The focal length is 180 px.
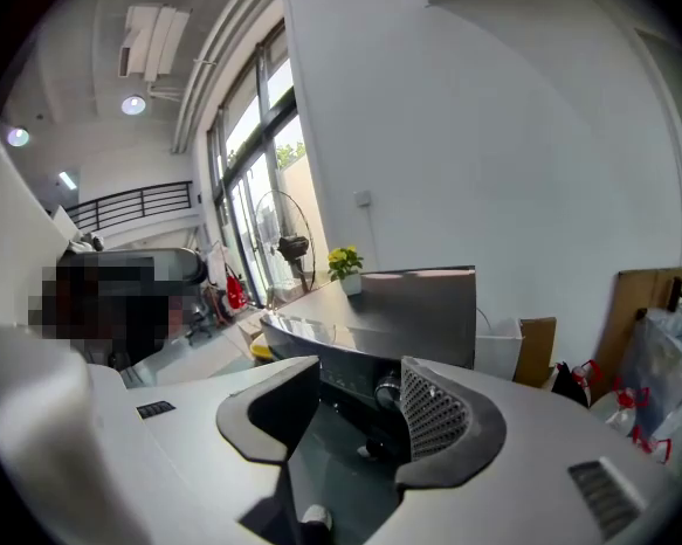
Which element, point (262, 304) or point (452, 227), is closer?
point (452, 227)

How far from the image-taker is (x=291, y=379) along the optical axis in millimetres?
76

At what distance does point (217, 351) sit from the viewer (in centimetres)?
220.0

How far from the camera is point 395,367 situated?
0.23m

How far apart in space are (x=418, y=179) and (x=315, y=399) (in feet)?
3.18

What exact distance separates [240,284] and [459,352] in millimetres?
3710

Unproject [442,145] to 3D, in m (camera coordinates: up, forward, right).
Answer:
(0.607, 0.650, 0.471)

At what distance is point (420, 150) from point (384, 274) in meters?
0.65

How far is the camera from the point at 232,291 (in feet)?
9.87

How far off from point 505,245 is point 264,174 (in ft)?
8.69

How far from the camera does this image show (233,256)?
3.22 metres

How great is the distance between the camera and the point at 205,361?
6.507 feet

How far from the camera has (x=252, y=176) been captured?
2383 mm

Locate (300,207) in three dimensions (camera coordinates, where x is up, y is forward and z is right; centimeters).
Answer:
(69.7, 182.5, -44.6)

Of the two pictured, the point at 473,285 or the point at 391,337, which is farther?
the point at 473,285

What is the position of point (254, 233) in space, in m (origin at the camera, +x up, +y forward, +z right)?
(0.608, 2.602, -1.354)

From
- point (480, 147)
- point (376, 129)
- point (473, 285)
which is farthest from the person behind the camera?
point (376, 129)

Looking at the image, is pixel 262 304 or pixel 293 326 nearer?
pixel 293 326

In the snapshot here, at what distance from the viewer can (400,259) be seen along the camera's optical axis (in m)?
0.98

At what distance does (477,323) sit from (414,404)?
1.02 meters

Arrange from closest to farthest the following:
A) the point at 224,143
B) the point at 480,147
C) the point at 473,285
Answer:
the point at 473,285
the point at 480,147
the point at 224,143

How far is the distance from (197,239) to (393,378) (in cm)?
524.0

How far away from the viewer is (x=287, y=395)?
0.07 m
